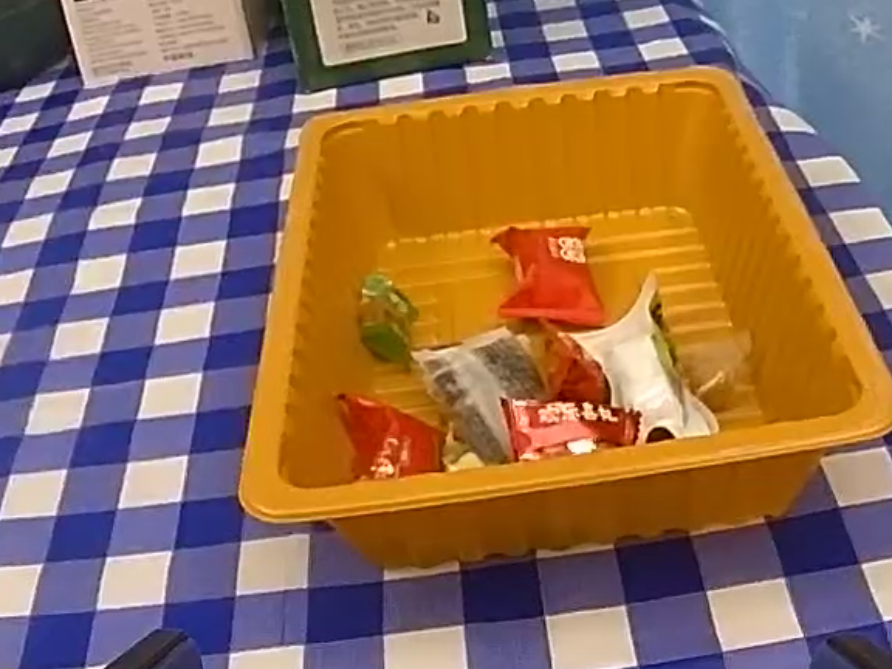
1. How much is the width of the orange tray located at (341, 494)? A rough figure will do.
About 0.21 m.
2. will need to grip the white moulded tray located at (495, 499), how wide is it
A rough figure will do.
I can't see the white moulded tray here.
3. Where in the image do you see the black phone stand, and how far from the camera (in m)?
No black phone stand in view, so I can't say.
